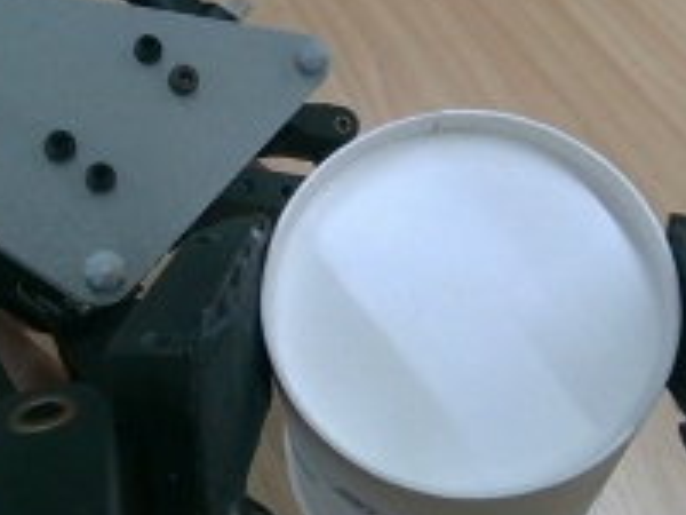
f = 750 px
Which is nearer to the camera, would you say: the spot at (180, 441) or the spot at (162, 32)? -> The spot at (180, 441).
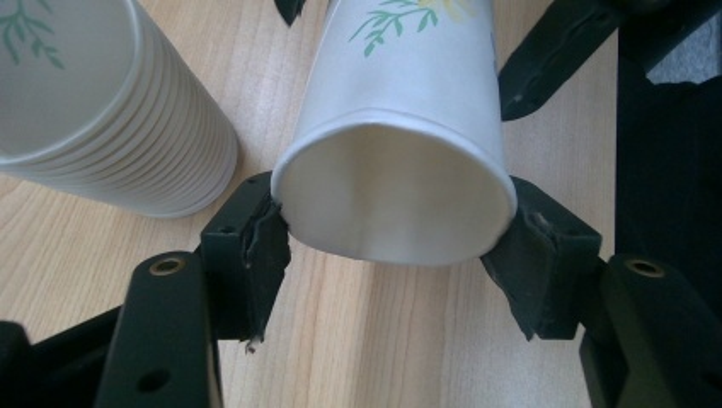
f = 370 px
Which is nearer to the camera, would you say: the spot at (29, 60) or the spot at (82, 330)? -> The spot at (82, 330).
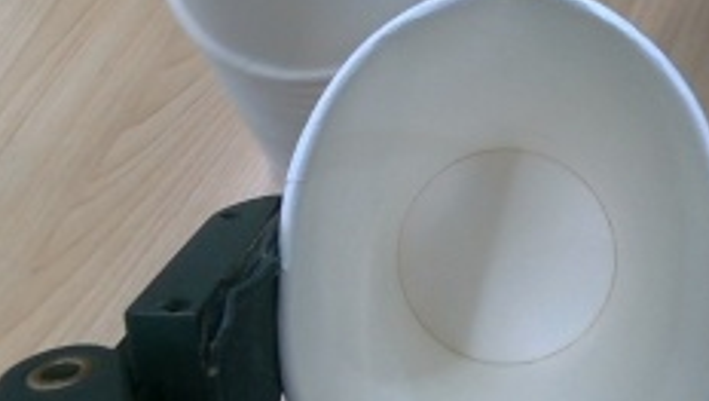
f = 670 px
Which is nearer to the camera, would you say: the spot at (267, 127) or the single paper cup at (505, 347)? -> The single paper cup at (505, 347).
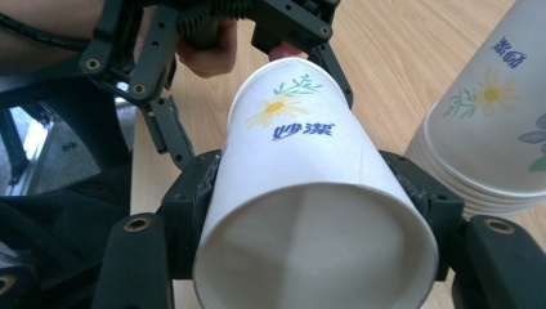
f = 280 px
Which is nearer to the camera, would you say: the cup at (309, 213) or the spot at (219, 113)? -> The cup at (309, 213).
